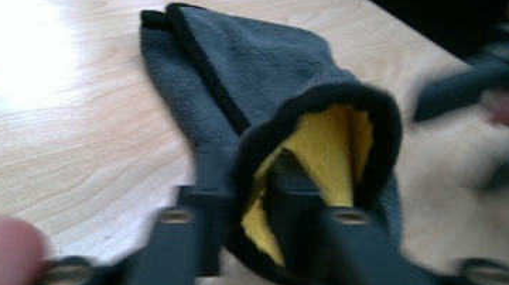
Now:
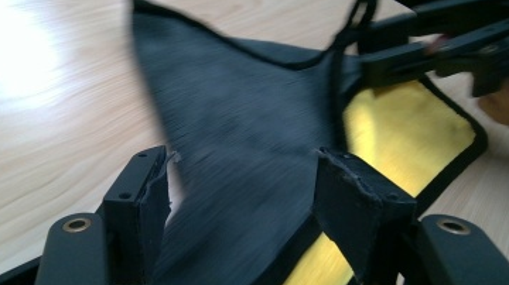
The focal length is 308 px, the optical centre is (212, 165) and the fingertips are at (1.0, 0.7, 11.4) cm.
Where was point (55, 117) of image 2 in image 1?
[78, 118]
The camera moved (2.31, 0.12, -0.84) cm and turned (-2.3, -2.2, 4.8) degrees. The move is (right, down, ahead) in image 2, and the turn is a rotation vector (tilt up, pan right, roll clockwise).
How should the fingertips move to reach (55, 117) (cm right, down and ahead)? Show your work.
In image 1: (78, 118)
Lens distortion: small
Without the rotation = (78, 118) rotated by (2.3, 2.2, -4.8) degrees = (87, 117)
Shift in x = 87 − 55 = 32 px
Pixels from centre = 87 − 212 = -125 px
Depth = (focal length × move right − pixels from centre × move ahead) / shift = (308 × 2.31 − (-125) × (-0.84)) / 32 = (711.48 − 105) / 32 = 606.48 / 32 = 19.0 cm
Right of the camera = (x − centre x) × depth / focal length = (55 − 212) × 19.0 / 308 = -9.7 cm
Down from the camera = (y − centre y) × depth / focal length = (117 − 165) × 19.0 / 308 = -3.0 cm
From the fingertips = (right, down, depth) − fingertips = (-9.7, -3.0, 19.0) − (1.0, 0.7, 11.4) = (-10.7, -3.7, 7.6) cm
Would the fingertips close on that exact spot? no
